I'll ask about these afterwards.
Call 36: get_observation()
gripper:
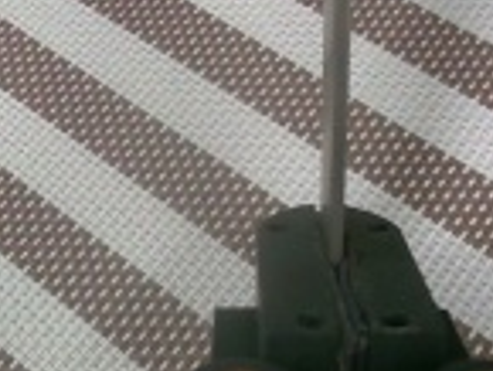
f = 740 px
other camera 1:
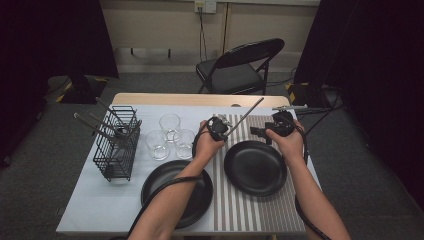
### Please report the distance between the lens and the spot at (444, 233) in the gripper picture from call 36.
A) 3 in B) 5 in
B

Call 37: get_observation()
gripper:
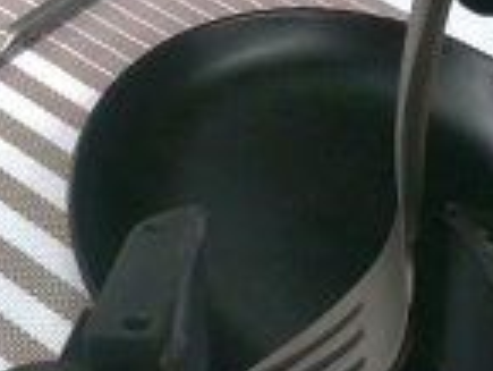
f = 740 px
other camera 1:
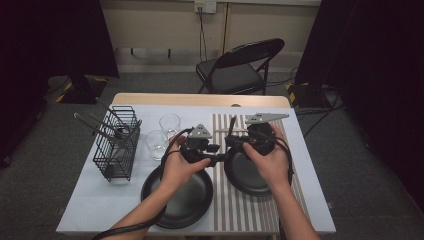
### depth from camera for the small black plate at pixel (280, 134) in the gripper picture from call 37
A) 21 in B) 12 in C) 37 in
B

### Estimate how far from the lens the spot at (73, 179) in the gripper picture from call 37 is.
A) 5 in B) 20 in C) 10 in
C

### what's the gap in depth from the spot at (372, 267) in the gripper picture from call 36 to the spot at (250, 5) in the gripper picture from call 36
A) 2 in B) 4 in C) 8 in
A

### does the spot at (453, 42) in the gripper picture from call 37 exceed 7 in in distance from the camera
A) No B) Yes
B

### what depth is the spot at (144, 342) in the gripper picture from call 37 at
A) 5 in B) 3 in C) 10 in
B

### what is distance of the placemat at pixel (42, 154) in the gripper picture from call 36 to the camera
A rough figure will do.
5 in

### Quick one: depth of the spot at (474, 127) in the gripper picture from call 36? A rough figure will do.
5 in

